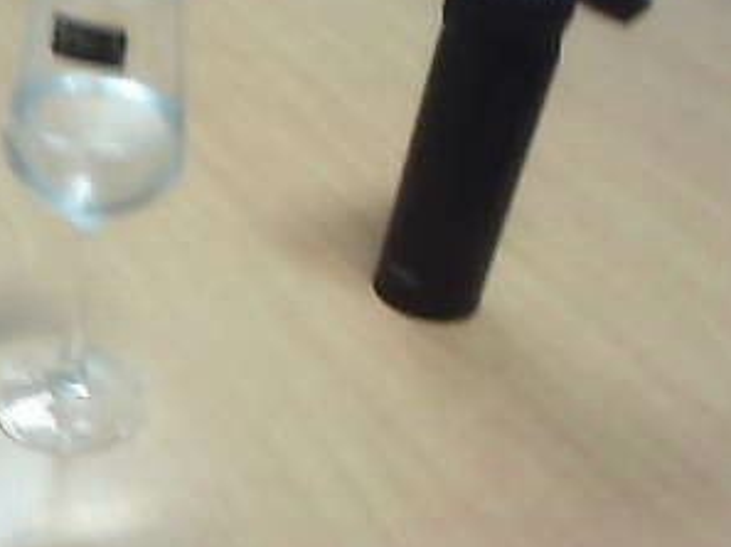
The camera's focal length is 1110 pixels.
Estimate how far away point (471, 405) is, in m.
0.585
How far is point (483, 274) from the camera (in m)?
0.646
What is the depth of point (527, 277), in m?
0.706
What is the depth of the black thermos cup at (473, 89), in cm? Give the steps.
Real size ≈ 6.0 cm
Opposite edges: (429, 75), (539, 110)
Size in the image = √((539 - 429)² + (110 - 75)²) = 115 px
Depth = focal length × real size / size in the image = 1110 × 6.0 / 115 = 57.9 cm
